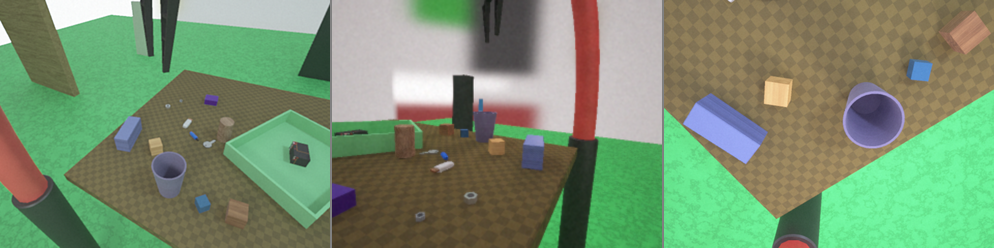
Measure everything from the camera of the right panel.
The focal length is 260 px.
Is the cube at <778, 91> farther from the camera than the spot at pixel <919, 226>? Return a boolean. False
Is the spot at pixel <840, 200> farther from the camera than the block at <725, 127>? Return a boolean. True
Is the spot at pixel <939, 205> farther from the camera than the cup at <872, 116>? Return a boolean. True
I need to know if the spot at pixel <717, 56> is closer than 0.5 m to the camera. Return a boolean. True
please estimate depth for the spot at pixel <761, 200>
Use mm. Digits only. 484
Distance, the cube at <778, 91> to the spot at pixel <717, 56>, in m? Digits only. 0.108
